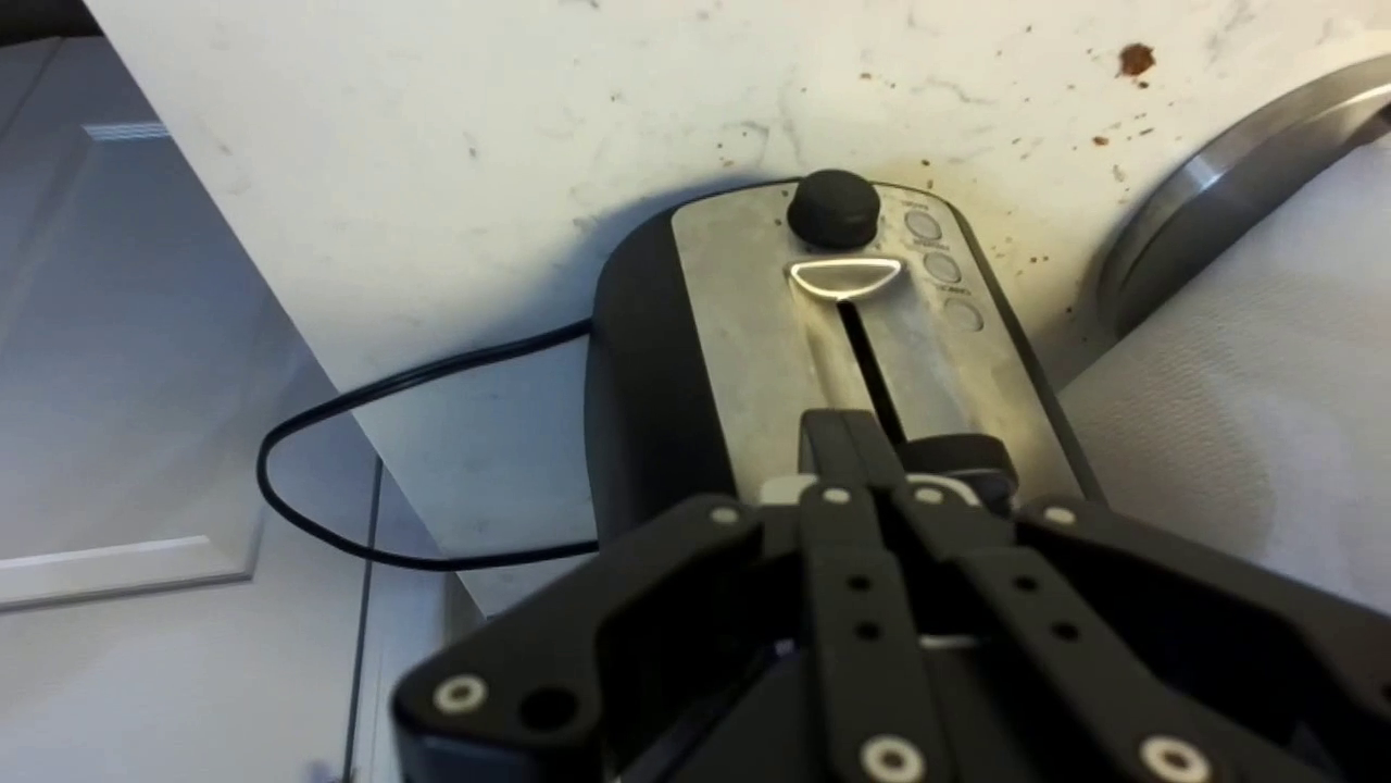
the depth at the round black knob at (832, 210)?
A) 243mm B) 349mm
A)
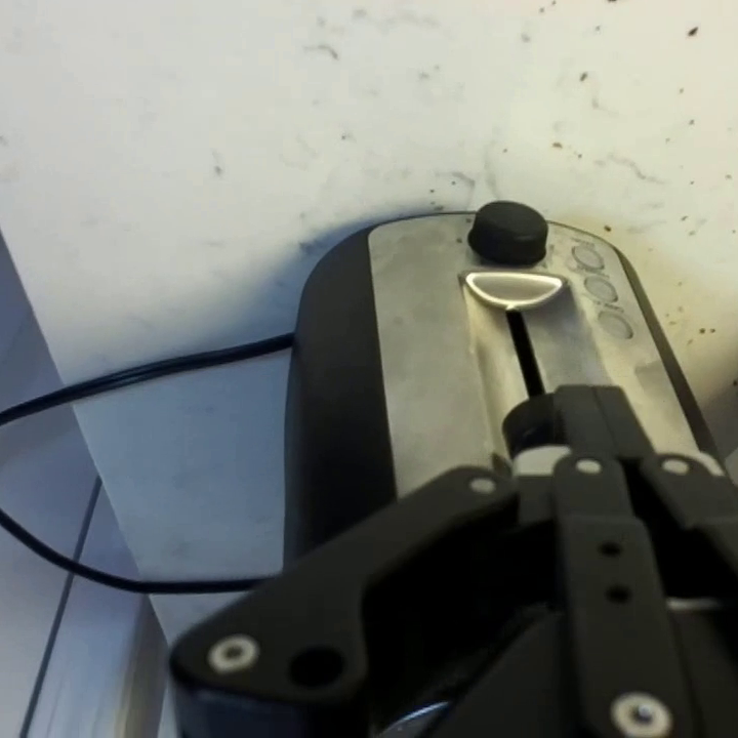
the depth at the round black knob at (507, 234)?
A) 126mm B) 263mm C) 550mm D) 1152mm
B)
